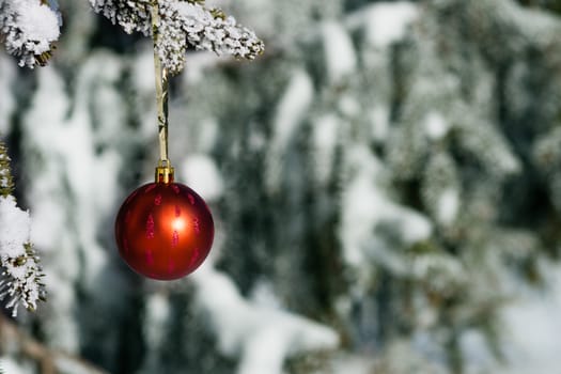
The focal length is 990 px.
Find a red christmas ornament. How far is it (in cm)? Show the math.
Pixel: (164, 230)
Opposite edges: (121, 206), (206, 254)
Size in the image = sqrt((206 - 121)**2 + (254 - 206)**2) = 98 px
Real size ~ 6.0 cm
Distance = focal length * real size / size in the image = 990 * 6.0 / 98 = 60.6 cm
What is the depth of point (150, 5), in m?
0.572
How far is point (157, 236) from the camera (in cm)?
60.5
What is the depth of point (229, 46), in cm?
57.0
